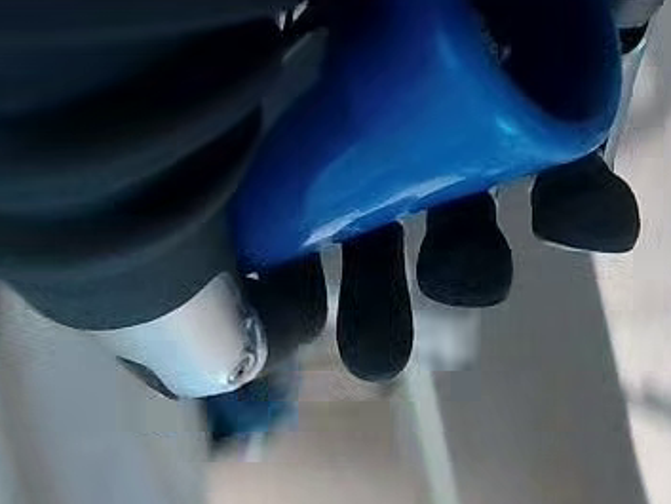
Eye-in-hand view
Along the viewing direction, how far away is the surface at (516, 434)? Around 63.0 cm.
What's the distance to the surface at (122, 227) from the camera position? 7.7 cm.
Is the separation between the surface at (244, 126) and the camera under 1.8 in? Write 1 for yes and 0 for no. 0
